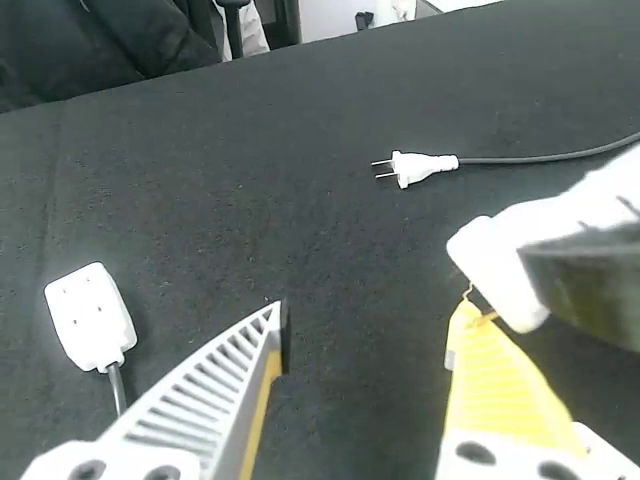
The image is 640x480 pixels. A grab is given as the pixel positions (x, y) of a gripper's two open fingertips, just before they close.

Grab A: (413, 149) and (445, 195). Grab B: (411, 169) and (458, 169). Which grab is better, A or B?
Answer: A

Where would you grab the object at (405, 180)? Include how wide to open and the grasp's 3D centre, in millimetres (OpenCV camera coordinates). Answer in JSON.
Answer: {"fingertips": [[386, 142], [456, 198]], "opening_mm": 70, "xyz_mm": [73, -44, 303]}

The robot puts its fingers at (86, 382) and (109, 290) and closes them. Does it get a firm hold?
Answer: No

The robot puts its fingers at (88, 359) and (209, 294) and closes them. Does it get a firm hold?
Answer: No

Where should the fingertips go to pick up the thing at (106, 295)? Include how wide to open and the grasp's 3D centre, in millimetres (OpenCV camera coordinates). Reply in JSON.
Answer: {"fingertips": [[49, 368], [156, 313]], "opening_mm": 54, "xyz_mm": [-103, 53, 229]}

